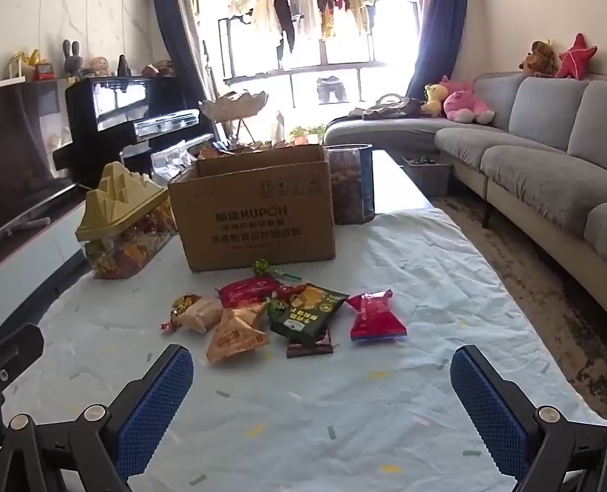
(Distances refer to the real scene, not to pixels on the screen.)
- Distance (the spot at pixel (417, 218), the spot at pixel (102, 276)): 59.4 cm.
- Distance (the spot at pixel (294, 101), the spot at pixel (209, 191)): 425.9 cm.
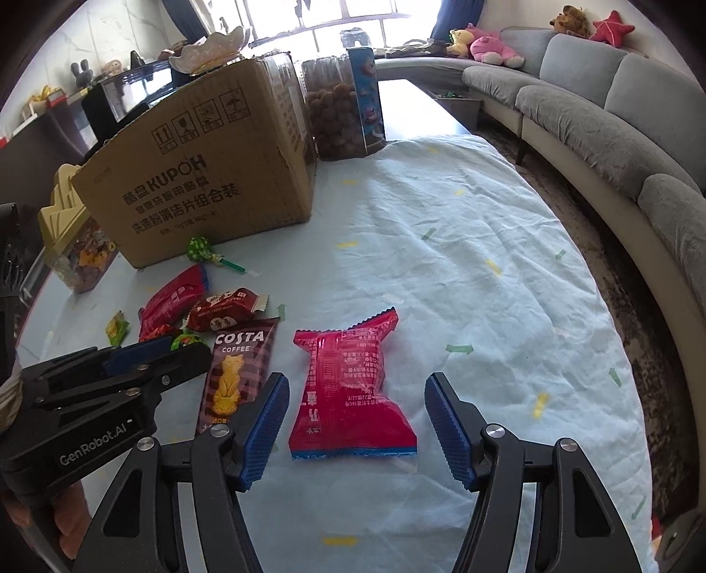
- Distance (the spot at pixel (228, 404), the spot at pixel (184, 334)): 5.7 cm.
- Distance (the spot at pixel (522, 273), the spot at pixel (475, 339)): 6.4 cm.
